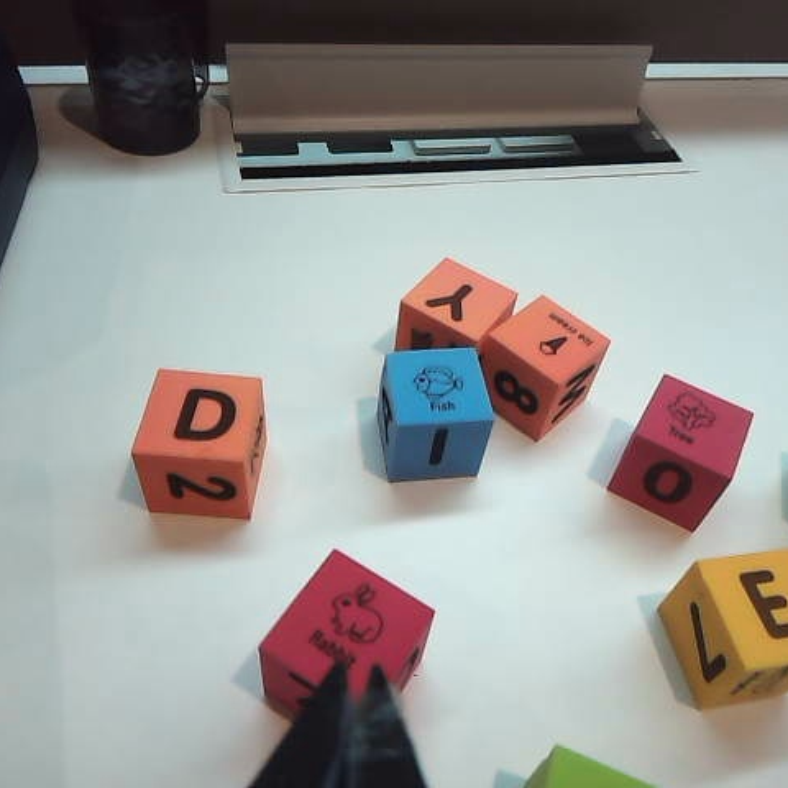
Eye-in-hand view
* **breadth of the red block at [678, 463]:** 50 mm
